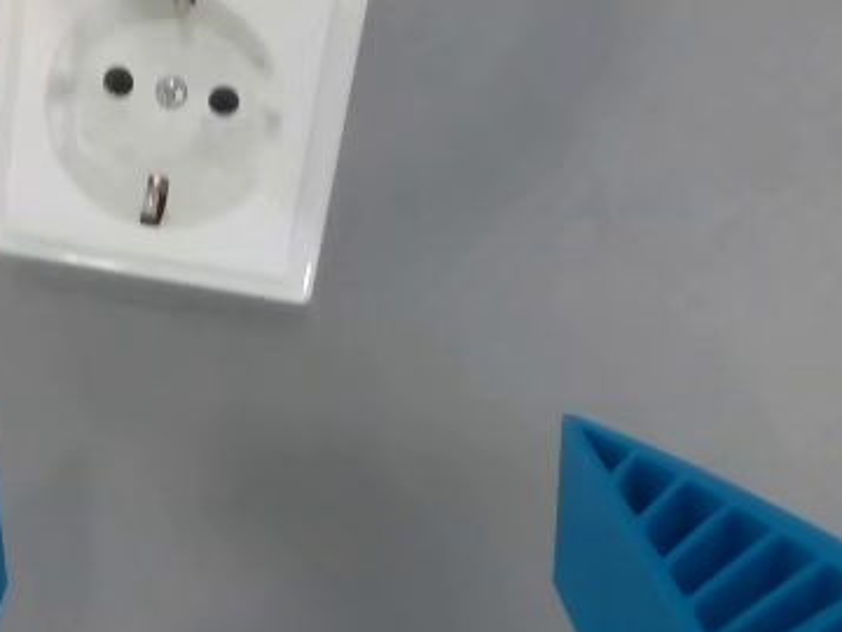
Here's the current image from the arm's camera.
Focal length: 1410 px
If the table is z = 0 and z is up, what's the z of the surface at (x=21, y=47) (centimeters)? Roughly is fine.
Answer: 5 centimetres
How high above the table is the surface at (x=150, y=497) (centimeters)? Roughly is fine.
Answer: 0 centimetres
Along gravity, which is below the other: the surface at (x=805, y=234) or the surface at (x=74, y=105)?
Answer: The surface at (x=805, y=234)
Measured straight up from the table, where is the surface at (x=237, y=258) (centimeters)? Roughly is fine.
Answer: 5 centimetres
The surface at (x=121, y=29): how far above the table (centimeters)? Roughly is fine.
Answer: 4 centimetres
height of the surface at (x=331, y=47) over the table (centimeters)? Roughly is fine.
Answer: 5 centimetres
